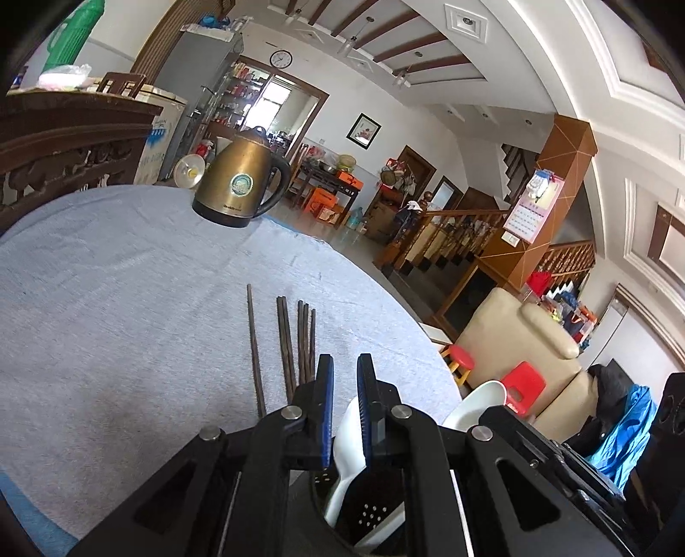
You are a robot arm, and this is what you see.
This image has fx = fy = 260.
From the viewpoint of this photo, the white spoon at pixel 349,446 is 0.11 metres away.
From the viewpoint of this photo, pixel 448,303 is 2.34 metres away.
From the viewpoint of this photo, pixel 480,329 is 1.77 metres away.
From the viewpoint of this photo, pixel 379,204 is 4.96 metres away.
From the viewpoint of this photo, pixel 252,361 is 0.27 metres away.
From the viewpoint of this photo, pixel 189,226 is 0.44 metres away.
